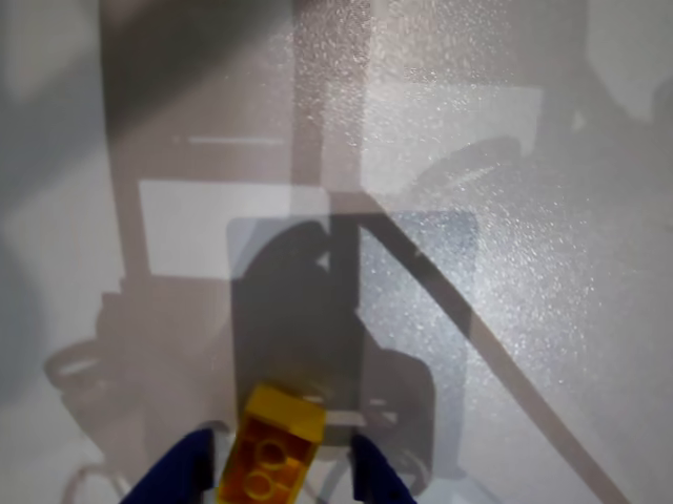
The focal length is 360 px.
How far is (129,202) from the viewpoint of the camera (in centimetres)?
11.5

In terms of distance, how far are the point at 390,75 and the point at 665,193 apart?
0.085 m

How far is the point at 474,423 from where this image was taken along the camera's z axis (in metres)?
0.125

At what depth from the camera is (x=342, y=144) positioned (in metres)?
0.107

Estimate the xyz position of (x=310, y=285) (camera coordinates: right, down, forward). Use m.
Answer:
(-0.008, 0.009, 0.117)

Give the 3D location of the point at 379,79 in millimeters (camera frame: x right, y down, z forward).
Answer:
(12, -50, 102)

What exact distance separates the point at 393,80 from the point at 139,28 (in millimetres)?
73

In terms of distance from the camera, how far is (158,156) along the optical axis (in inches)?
4.37

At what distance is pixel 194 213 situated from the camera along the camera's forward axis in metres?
0.114

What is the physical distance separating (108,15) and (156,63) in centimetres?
1.9

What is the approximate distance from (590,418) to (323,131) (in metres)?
0.127

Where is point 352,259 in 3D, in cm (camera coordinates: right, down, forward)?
(0.6, 0.1, 11.4)

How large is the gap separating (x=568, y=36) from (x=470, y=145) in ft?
0.119

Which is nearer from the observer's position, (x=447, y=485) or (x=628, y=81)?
(x=628, y=81)

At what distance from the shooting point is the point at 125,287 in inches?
4.81

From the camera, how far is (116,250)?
0.119 m

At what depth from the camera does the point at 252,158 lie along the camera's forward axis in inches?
4.26

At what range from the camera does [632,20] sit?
93 mm

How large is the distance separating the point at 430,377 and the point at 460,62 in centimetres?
9.6
